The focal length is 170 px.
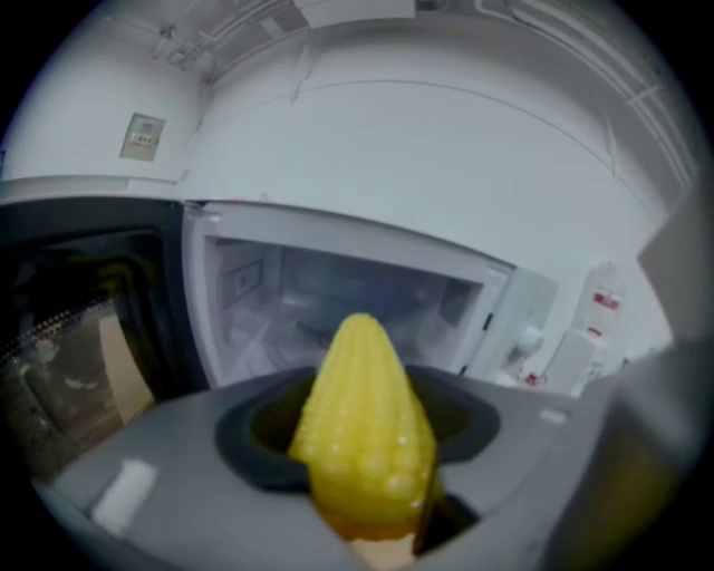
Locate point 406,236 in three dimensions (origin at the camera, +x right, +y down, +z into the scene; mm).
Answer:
(39, -40, 131)

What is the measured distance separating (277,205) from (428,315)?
0.807 feet

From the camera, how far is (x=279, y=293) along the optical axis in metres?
0.38

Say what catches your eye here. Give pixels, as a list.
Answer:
- corn (365, 429)

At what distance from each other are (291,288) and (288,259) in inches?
2.79

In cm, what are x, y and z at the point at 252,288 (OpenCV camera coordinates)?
(-19.7, 0.5, 28.3)

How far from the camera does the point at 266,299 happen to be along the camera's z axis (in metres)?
0.33

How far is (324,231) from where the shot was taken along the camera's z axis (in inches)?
4.85

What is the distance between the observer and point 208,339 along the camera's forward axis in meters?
0.14

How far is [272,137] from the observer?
420 mm

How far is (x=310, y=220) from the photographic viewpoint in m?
0.12

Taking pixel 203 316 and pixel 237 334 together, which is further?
pixel 237 334

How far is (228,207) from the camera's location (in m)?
0.11

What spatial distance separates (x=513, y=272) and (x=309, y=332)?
12.94 inches

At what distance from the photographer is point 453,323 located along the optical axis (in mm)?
196

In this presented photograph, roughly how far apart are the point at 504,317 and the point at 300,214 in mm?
236

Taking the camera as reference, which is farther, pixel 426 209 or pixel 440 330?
pixel 426 209

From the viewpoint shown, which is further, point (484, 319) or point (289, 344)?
point (289, 344)
